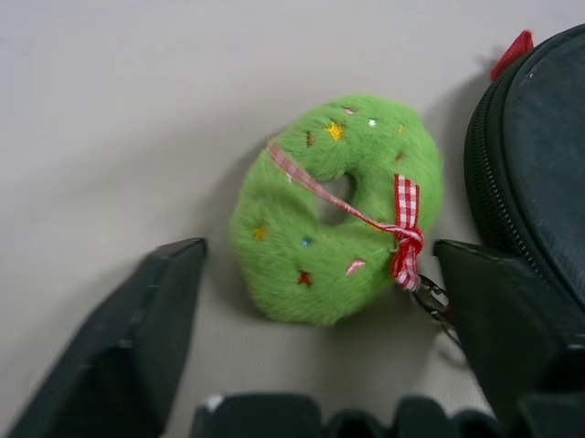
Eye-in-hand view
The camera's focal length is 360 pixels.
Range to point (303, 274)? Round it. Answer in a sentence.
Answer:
The distance between the lens and point (303, 274) is 9 centimeters.
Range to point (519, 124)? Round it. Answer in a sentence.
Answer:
The distance between the lens and point (519, 124) is 12 centimeters.
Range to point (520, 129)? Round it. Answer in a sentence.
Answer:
The distance between the lens and point (520, 129) is 12 centimeters.
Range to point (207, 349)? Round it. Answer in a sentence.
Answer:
The distance between the lens and point (207, 349) is 9 centimeters.
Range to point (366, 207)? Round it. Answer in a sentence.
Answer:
The distance between the lens and point (366, 207) is 10 centimeters.
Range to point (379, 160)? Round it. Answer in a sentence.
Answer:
The distance between the lens and point (379, 160) is 10 centimeters.
